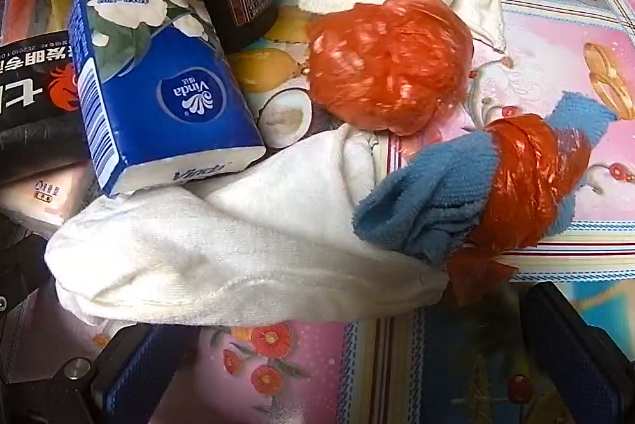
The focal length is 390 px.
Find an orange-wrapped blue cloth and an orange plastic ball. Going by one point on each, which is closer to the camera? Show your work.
Orange-wrapped blue cloth: pixel (481, 183), depth: about 10.1 cm
Orange plastic ball: pixel (392, 63), depth: about 12.7 cm
Comparison: 10.1 < 12.7
Closer to the camera: orange-wrapped blue cloth
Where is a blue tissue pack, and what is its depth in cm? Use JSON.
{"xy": [162, 87], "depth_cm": 10.2}
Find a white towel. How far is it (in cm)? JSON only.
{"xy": [239, 247], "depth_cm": 9.7}
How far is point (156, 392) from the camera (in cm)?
7.6
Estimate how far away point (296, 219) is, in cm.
11.6
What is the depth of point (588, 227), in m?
0.125
